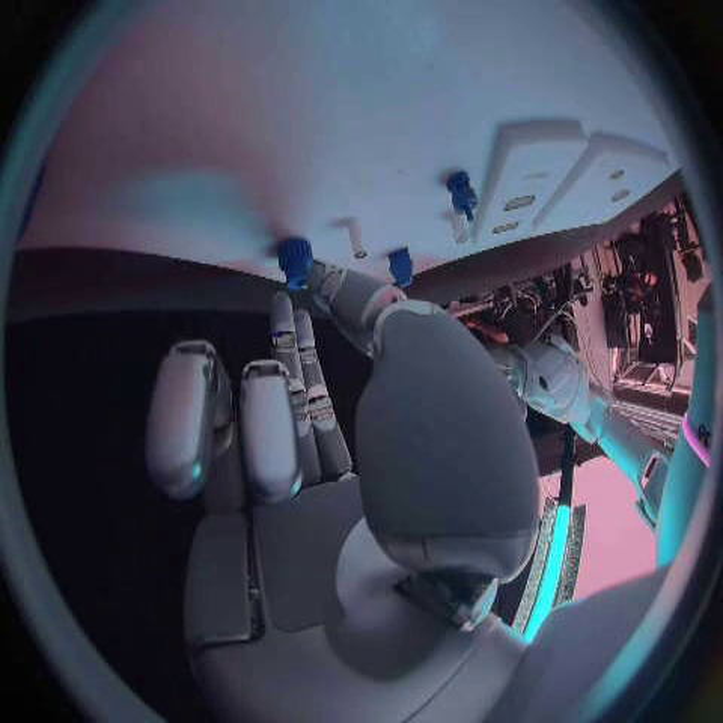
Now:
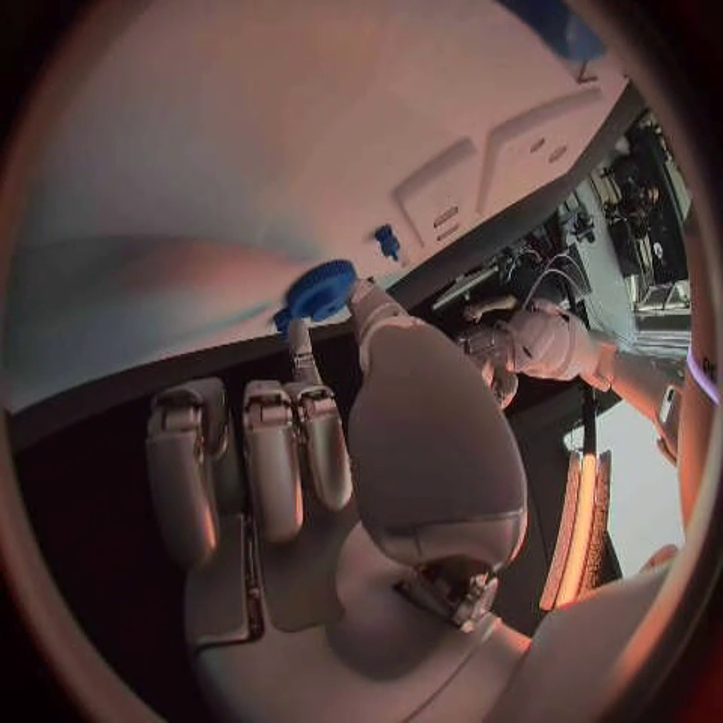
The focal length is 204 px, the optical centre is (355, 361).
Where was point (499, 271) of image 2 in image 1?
[493, 308]
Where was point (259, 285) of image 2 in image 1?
[288, 157]
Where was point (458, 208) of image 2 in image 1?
[533, 199]
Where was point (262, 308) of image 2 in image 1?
[274, 213]
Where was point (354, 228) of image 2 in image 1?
[441, 147]
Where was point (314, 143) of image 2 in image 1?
out of view
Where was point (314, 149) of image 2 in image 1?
out of view
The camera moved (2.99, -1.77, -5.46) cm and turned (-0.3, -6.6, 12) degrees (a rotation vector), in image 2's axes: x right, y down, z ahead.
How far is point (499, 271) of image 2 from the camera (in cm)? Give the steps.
In image 1: (493, 308)
Lens distortion: too large to triangulate
Depth by eye ≈ 122.0 cm
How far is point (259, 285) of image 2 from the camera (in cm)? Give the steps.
In image 1: (288, 157)
Lens distortion: too large to triangulate
Depth by eye ≈ 11.8 cm
